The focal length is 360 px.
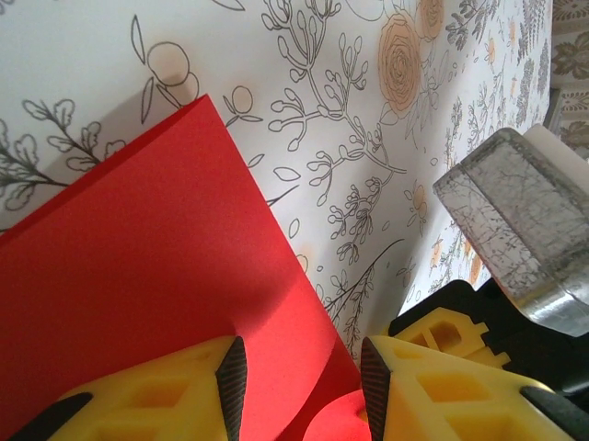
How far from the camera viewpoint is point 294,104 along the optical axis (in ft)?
0.345

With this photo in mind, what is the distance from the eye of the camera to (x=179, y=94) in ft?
0.254

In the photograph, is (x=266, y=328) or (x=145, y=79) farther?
(x=266, y=328)

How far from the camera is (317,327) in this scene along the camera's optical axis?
12.3 centimetres

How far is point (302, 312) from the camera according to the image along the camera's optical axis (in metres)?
0.115

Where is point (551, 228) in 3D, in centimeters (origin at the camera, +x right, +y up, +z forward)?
(5.0, -0.1, 6.9)

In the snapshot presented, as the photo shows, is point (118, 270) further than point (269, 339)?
No

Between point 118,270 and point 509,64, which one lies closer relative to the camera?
point 118,270

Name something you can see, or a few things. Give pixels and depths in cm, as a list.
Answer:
- paper (138, 266): 7.2 cm

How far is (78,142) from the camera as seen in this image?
64 millimetres

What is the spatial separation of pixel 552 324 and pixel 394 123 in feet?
0.332

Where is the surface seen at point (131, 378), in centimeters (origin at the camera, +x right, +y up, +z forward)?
(-3.2, -3.0, 6.8)

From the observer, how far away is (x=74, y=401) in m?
0.061

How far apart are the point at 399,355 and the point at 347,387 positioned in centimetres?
7.5

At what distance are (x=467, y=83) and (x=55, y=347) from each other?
0.775 feet

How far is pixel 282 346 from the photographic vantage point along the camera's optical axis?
11.0cm

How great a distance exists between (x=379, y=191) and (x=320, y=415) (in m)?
0.089

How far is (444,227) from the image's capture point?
21.8 centimetres
